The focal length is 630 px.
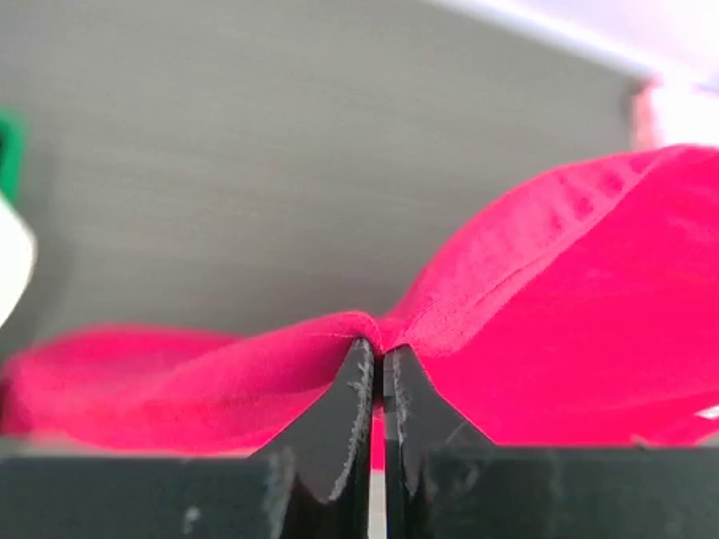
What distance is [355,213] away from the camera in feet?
1.99

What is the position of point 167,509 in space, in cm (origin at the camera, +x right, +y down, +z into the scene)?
(-1.0, 1.2, 3.3)

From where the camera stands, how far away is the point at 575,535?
3.1cm

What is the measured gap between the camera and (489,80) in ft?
2.39

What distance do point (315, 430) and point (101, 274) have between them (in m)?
0.46

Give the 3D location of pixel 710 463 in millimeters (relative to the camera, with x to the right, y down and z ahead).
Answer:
(19, 11, 33)

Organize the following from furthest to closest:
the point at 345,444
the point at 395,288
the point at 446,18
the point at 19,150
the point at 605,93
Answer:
1. the point at 605,93
2. the point at 446,18
3. the point at 395,288
4. the point at 19,150
5. the point at 345,444

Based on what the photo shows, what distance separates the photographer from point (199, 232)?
1.772 ft

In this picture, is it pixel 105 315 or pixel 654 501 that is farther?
pixel 105 315

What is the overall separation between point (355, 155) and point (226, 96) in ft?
0.44

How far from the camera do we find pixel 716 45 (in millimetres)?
835

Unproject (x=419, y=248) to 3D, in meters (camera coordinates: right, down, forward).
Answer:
(0.060, -0.021, 0.621)

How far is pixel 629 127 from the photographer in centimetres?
80.5

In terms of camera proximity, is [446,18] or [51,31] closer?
[51,31]

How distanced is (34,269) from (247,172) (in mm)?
192

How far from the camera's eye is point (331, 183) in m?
0.60

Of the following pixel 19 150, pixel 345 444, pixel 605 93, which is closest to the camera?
pixel 345 444

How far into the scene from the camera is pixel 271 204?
1.882ft

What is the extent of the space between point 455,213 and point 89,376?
38.2 centimetres

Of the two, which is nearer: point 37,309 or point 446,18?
point 37,309

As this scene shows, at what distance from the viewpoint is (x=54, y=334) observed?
0.47 metres

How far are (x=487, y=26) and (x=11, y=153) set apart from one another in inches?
21.64

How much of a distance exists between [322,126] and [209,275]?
19.3 centimetres
